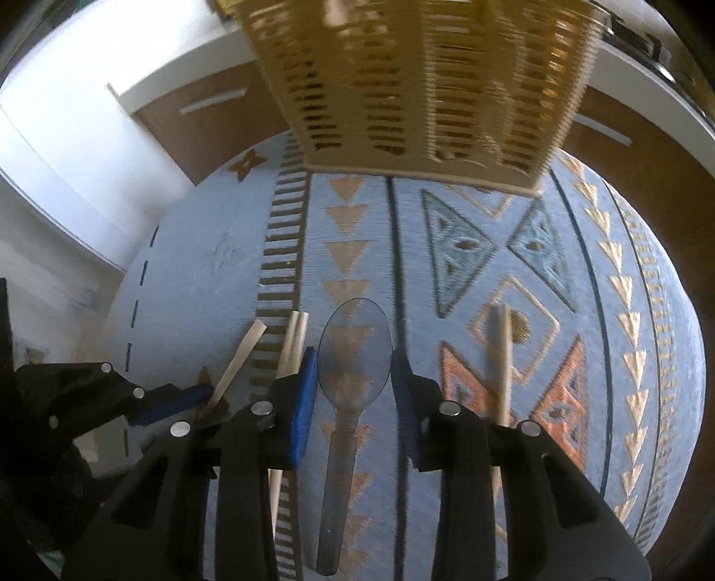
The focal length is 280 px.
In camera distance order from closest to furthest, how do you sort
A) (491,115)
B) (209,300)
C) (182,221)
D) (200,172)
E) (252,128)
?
1. (491,115)
2. (209,300)
3. (182,221)
4. (252,128)
5. (200,172)

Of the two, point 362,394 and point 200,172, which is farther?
point 200,172

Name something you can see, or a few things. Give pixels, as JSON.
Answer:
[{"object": "clear plastic spoon", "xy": [352, 357]}]

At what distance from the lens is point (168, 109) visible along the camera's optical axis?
0.993 ft

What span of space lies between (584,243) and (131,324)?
371mm

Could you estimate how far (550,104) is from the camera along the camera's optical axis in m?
0.09

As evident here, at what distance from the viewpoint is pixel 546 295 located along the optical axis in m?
0.13

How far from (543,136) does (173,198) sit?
0.65 metres

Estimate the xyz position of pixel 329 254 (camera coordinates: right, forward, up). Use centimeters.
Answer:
(-1.7, 16.9, 2.3)

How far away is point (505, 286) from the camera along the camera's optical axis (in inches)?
5.53

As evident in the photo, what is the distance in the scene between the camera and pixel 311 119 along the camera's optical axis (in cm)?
15.1

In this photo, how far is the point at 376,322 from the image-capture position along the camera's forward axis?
14.7 centimetres

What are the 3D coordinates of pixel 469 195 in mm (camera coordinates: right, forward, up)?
(76, 165, 64)

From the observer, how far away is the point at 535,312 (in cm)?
13.2

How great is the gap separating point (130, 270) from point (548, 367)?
1.177ft

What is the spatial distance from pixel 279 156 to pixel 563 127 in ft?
0.71

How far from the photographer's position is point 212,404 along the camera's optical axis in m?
0.15

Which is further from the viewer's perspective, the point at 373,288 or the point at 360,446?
the point at 373,288
